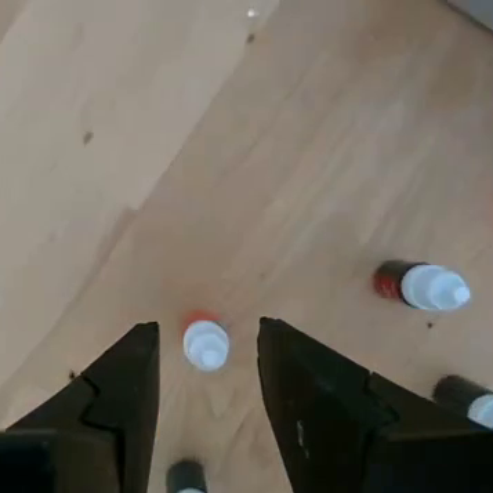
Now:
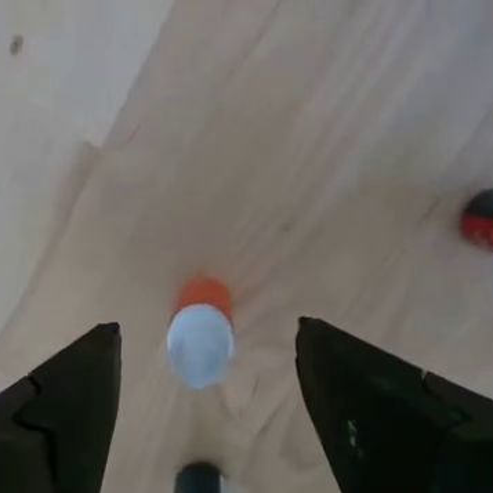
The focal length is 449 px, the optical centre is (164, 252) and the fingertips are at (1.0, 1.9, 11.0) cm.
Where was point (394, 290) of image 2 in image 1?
[331, 326]
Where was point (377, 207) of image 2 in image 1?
[321, 267]
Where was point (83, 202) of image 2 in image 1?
[119, 248]
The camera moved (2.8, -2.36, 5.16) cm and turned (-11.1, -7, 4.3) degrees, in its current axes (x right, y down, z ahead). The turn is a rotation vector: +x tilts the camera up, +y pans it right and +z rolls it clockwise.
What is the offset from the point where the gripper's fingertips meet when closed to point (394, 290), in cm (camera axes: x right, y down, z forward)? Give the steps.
In image 1: (331, 326)
Lens distortion: small
Without the rotation = (331, 326) rotated by (11.1, 7, -4.3) degrees = (397, 225)
Parallax in y = 225 − 290 = -65 px
Pixels from centre = 225 − 252 = -27 px
Depth = (focal length × move down − pixels from centre × move ahead) / parallax = (449 × (-2.36) − (-27) × 5.16) / (-65) = (-1059.64 − (-139.32)) / (-65) = -920.32 / (-65) = 14.2 cm
Right of the camera = (x − centre x) × depth / focal length = (394 − 164) × 14.2 / 449 = 7.3 cm
Down from the camera = (y − centre y) × depth / focal length = (290 − 252) × 14.2 / 449 = 1.2 cm
Offset = (right, down, depth) − fingertips = (7.3, 1.2, 14.2) − (1.0, 1.9, 11.0) = (6.3, -0.7, 3.2) cm
Between the fingers? no
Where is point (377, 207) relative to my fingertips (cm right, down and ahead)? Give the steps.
In image 1: (321, 267)
Lens distortion: small
Without the rotation = (321, 267) rotated by (11.1, 7, -4.3) degrees = (386, 163)
Parallax in y = 163 − 207 = -44 px
Pixels from centre = 163 − 252 = -89 px
Depth = (focal length × move down − pixels from centre × move ahead) / parallax = (449 × (-2.36) − (-89) × 5.16) / (-44) = (-1059.64 − (-459.24)) / (-44) = -600.4 / (-44) = 13.6 cm
Right of the camera = (x − centre x) × depth / focal length = (377 − 164) × 13.6 / 449 = 6.5 cm
Down from the camera = (y − centre y) × depth / focal length = (207 − 252) × 13.6 / 449 = -1.4 cm
Offset = (right, down, depth) − fingertips = (6.5, -1.4, 13.6) − (1.0, 1.9, 11.0) = (5.5, -3.3, 2.6) cm
Between the fingers? no
